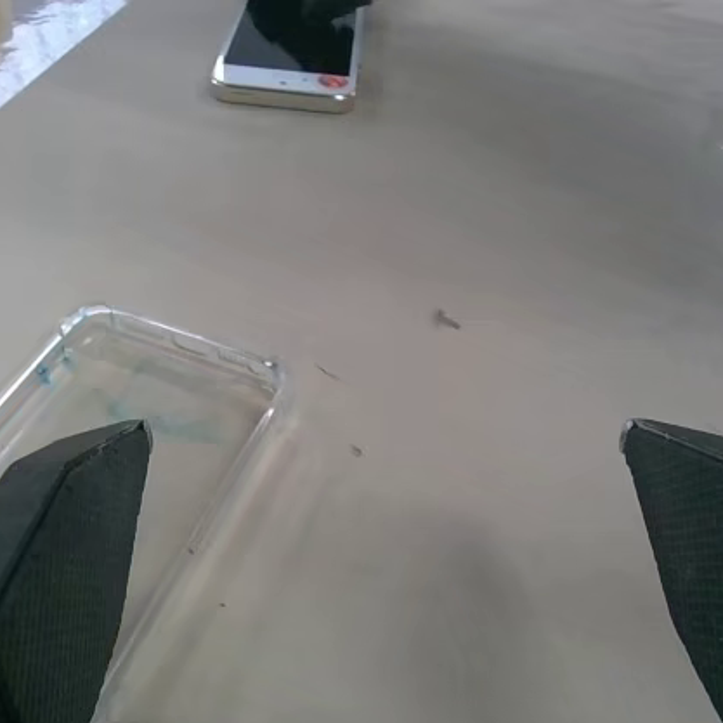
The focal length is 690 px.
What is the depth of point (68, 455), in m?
0.078
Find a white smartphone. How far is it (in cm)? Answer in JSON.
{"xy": [283, 59], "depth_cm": 24.7}
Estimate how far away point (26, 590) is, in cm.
6.2
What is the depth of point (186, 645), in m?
0.118
